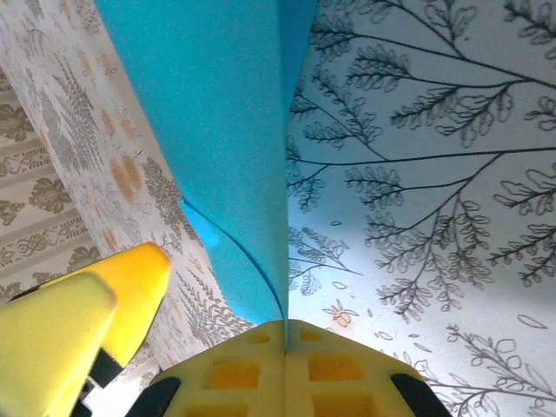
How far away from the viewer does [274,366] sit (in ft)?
0.218

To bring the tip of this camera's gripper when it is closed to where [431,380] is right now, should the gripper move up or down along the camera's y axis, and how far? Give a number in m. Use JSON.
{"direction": "down", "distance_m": 0.022}

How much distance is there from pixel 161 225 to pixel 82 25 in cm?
14.2

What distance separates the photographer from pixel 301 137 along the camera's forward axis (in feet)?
0.364

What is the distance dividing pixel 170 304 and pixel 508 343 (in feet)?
1.053

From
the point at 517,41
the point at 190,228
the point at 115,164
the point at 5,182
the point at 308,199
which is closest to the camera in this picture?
the point at 517,41

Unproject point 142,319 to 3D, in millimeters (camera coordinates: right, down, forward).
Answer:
(-67, 54, 165)

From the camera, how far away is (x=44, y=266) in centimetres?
60.3

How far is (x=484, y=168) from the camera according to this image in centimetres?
7.4

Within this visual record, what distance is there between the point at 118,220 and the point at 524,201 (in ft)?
1.220

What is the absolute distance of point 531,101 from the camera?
63mm

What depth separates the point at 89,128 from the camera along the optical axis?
300 millimetres

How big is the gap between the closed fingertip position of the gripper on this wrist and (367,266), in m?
0.038

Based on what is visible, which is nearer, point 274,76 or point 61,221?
point 274,76

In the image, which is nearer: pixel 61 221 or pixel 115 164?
pixel 115 164

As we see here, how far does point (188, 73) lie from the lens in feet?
0.405

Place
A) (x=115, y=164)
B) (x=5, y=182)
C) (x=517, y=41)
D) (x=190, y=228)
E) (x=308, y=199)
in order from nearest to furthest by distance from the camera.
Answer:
(x=517, y=41), (x=308, y=199), (x=190, y=228), (x=115, y=164), (x=5, y=182)

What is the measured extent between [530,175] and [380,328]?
0.247ft

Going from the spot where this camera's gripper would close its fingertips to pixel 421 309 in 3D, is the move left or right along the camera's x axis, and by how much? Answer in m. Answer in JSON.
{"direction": "right", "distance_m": 0.042}

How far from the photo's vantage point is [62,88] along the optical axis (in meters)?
0.313

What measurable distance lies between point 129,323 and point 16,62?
1.455 feet

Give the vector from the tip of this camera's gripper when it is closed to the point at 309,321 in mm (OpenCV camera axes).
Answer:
(12, 16, 63)

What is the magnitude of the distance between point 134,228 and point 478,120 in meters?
0.320

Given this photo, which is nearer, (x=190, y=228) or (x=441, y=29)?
(x=441, y=29)

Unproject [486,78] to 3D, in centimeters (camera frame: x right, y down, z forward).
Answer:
(4.1, -2.6, 6.6)

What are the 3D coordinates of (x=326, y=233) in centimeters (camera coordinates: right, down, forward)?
(1.6, 0.9, 12.2)

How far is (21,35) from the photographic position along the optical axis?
0.343 metres
